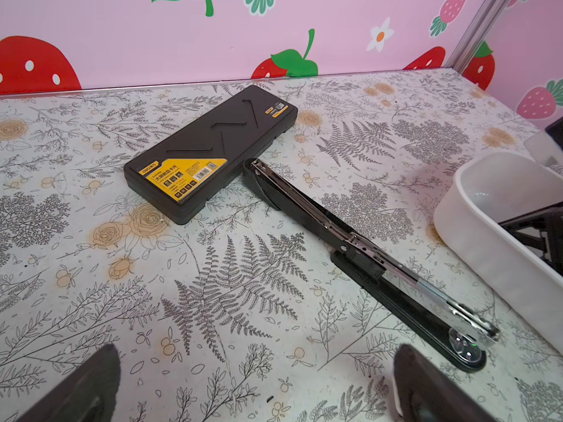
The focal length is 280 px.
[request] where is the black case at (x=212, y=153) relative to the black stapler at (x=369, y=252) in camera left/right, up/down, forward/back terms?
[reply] left by 16.4 centimetres, up by 10.0 centimetres, forward by 5.9 centimetres
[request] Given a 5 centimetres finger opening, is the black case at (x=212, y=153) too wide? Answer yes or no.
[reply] yes
